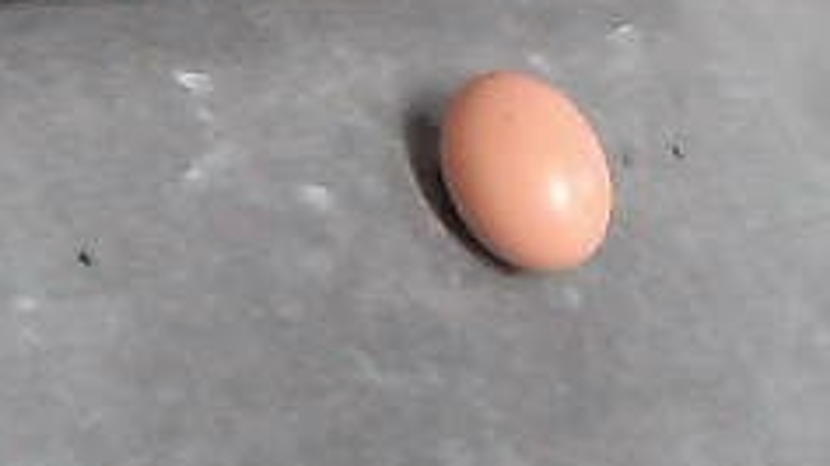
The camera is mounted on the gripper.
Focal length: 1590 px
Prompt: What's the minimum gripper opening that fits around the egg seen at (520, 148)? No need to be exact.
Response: Close to 4 centimeters.

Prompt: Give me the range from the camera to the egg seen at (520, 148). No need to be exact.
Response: It's roughly 43 centimeters from the lens.

